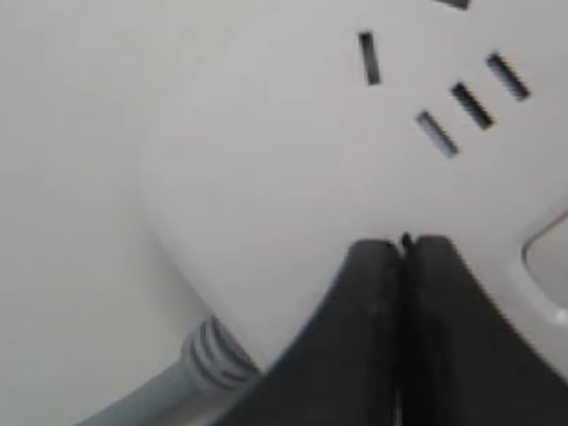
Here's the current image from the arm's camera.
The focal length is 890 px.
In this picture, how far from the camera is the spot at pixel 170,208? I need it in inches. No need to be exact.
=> ~5 inches.
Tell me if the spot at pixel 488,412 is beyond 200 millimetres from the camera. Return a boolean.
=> False
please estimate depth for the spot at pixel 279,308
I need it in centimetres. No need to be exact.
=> ~13 centimetres.
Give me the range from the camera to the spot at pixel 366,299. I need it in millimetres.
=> ~99 millimetres.
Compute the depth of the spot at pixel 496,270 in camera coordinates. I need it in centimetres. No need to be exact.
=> ~12 centimetres.
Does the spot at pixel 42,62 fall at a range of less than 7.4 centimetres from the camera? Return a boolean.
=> False
